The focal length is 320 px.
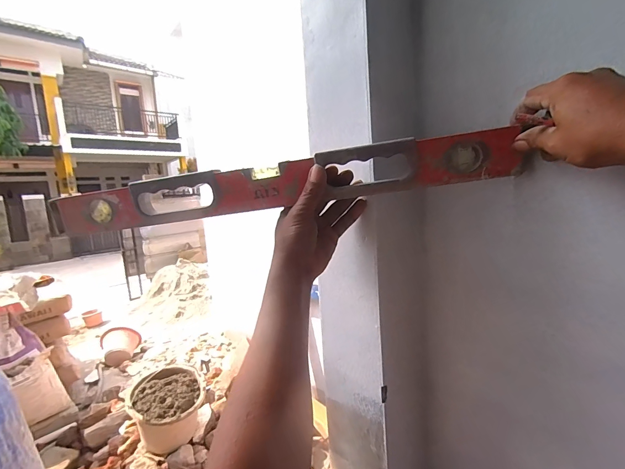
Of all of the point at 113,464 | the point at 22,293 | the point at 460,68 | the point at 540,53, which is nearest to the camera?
the point at 540,53

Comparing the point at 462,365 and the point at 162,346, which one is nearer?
the point at 462,365

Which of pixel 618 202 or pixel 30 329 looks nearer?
pixel 618 202

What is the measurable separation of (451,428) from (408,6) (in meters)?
0.583

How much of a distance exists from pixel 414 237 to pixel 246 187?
0.825 ft

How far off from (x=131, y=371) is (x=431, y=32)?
223.6 centimetres

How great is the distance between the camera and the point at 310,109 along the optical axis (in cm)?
45.6

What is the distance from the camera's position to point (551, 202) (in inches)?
13.42

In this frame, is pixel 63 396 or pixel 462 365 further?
pixel 63 396

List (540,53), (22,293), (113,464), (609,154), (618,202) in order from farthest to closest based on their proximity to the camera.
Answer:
1. (22,293)
2. (113,464)
3. (540,53)
4. (618,202)
5. (609,154)

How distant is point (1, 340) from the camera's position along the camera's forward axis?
1.290 m

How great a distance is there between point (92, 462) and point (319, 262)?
1.504 meters

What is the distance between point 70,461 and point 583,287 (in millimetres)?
1772

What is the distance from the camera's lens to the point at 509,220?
1.210 feet

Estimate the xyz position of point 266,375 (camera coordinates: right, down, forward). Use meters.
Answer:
(-0.043, 0.130, 0.290)

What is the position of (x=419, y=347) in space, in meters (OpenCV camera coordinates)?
(0.163, 0.173, 0.483)

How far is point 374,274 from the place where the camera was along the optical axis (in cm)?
40.6

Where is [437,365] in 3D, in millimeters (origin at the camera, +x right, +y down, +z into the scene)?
(183, 193, 462)

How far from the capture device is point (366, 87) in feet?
1.242

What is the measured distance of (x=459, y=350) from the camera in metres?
0.434

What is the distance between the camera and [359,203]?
0.403 m

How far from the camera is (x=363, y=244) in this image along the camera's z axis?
41.2 cm

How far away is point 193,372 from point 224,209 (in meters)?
1.121
